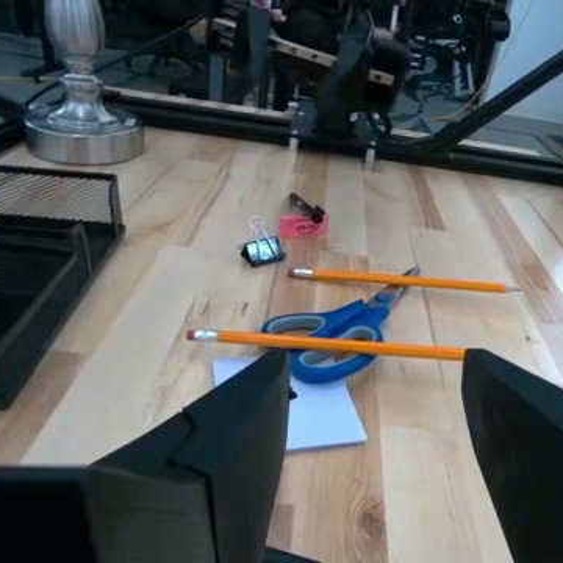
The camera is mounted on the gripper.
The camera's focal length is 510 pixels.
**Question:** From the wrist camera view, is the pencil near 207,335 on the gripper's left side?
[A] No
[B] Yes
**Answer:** [B]

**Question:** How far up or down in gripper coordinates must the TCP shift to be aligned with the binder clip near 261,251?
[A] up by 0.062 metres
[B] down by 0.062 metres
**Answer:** [B]

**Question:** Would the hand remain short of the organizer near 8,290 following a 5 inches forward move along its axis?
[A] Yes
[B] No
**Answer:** [A]

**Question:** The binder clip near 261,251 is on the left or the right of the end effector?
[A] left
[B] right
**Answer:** [A]

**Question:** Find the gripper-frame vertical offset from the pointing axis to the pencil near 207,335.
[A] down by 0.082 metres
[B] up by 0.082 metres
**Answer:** [A]

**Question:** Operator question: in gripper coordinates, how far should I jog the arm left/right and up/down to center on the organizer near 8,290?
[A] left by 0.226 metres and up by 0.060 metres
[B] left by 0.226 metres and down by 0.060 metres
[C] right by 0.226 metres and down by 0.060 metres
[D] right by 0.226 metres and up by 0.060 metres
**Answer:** [B]

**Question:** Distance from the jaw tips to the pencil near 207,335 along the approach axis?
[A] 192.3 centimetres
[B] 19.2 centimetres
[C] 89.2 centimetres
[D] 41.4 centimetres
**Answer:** [B]

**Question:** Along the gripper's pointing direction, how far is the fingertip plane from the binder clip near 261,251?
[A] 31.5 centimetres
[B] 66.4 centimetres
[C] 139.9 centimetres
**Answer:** [A]

